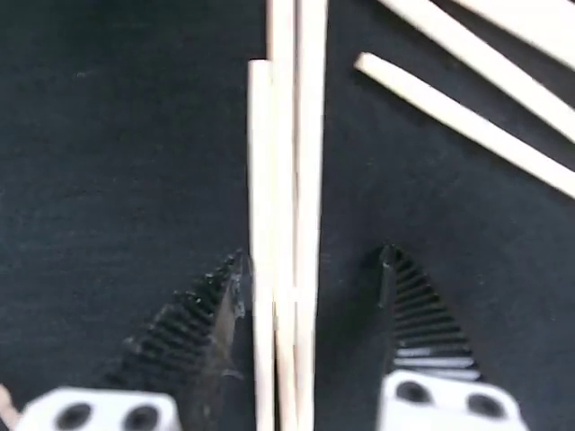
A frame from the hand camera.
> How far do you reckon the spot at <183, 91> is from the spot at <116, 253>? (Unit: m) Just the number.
0.052
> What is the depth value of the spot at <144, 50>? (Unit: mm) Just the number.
106
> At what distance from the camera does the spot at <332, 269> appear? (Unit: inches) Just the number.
5.0
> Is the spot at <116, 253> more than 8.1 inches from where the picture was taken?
nope
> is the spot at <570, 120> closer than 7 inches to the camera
yep
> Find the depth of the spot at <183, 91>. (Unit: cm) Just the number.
11.0
